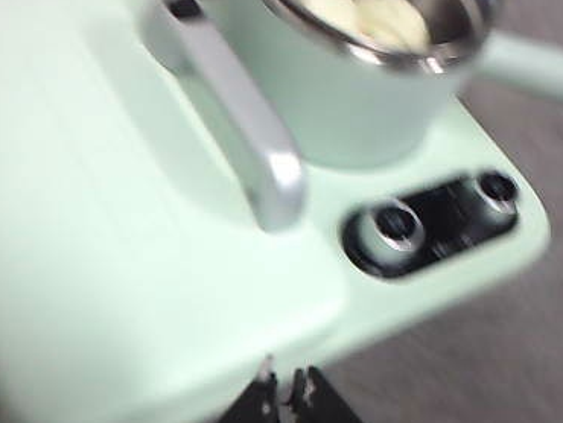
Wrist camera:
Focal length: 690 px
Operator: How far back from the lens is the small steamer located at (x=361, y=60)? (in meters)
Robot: ~0.351 meters
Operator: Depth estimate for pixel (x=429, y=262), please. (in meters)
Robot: ~0.390 meters
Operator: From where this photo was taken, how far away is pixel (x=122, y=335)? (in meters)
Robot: ~0.284 meters
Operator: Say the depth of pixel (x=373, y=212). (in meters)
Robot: ~0.384 meters
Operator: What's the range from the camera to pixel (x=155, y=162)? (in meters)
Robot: ~0.336 meters
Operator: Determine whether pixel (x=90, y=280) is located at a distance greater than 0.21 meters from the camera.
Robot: Yep
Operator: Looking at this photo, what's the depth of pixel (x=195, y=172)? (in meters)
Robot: ~0.339 meters
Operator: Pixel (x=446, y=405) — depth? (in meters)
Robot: ~0.406 meters
